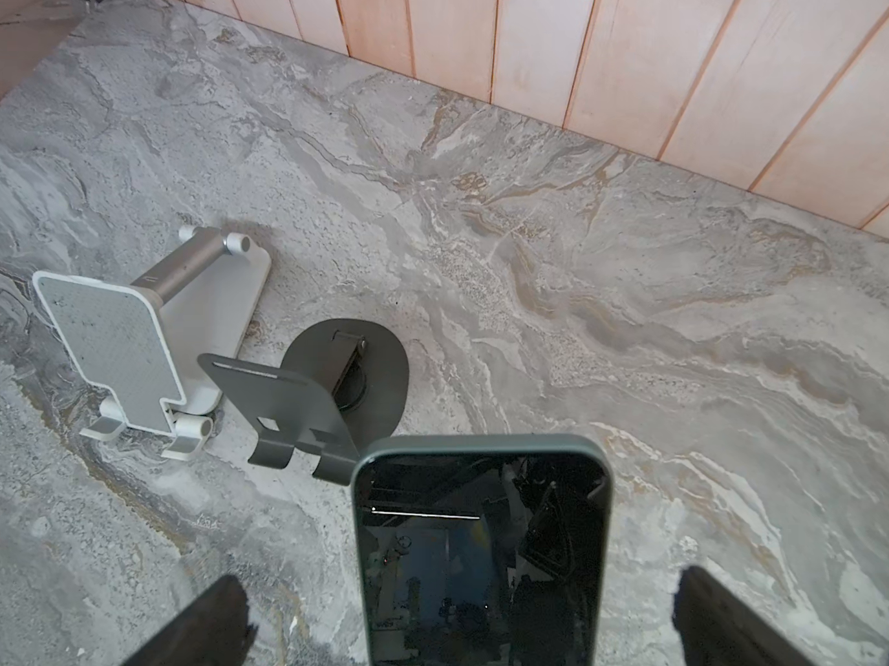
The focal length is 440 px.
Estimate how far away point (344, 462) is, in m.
0.234
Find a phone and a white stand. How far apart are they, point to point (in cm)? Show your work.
Phone: at (483, 514), depth: about 12.0 cm
White stand: at (134, 331), depth: about 21.7 cm
Difference across the image: about 17.6 cm
Depth difference = 21.7 - 12.0 = 9.7 cm
Straight-line distance = sqrt(difference across the image^2 + depth difference^2) = sqrt(17.6^2 + 9.7^2) = 20.1 cm
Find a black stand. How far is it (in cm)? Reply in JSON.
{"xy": [324, 404], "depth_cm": 18.8}
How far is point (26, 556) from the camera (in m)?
0.244
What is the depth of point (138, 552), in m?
0.243
